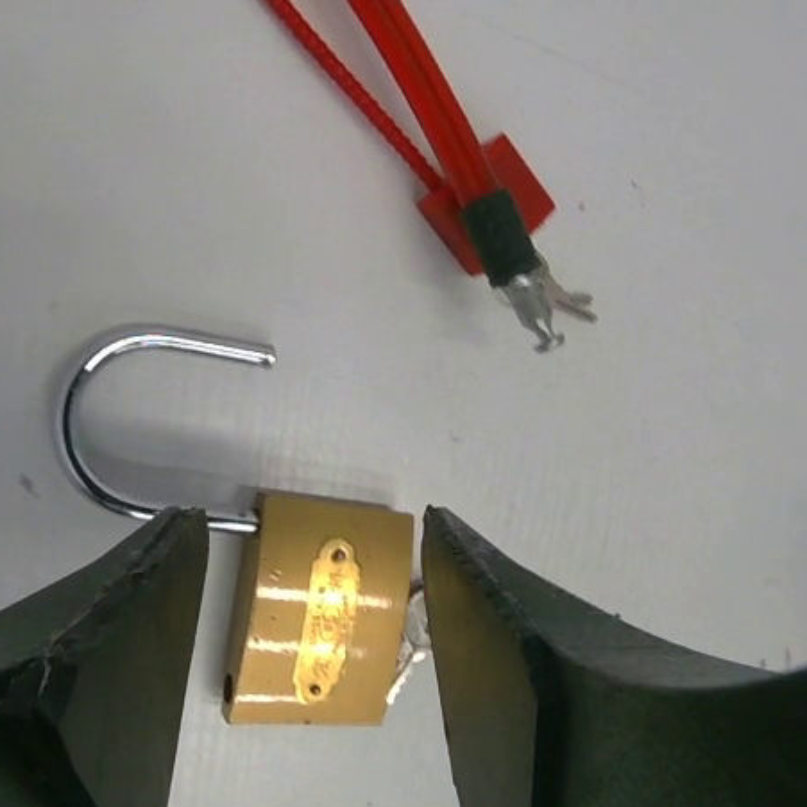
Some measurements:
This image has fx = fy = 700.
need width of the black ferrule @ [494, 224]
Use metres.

0.015 m

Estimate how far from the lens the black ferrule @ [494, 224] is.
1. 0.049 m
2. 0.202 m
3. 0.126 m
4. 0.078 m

2

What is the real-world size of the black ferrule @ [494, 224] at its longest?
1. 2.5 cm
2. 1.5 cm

1

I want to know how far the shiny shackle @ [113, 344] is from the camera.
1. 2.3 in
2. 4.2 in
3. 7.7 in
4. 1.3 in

3

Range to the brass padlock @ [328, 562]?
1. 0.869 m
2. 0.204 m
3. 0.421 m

2

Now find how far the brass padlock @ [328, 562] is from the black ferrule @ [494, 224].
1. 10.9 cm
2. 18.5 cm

1

